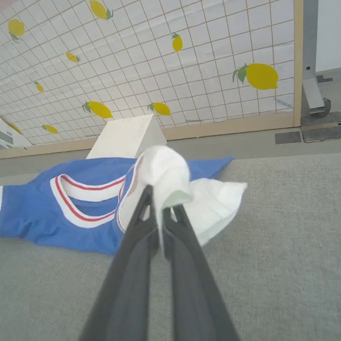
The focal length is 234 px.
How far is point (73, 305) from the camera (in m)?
0.238
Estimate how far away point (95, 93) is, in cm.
86.8
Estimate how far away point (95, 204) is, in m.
0.326
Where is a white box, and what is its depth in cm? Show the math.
Position in the image: (128, 137)
Edge pixels: (94, 142), (163, 132)
Size in pixels = √((163 − 94)² + (142 − 132)²) = 70 px
Real size ≈ 26.7 cm
Depth = focal length × real size ÷ size in pixels = 234 × 26.7 ÷ 70 = 89.3 cm
